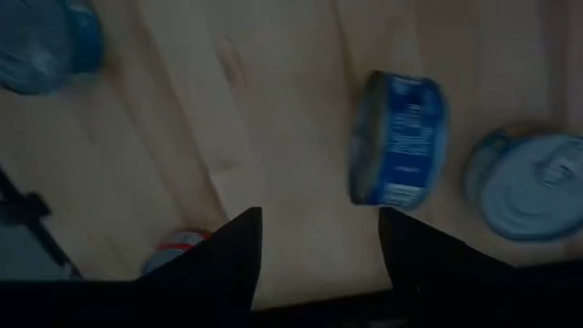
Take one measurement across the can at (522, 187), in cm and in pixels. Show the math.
True size ≈ 8.8 cm
Endpoints: (522, 123), (522, 240)
Size in the image = 240 - 123 = 117 px
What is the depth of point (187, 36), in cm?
21.5
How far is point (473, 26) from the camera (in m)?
0.20
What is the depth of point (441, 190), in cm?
24.6
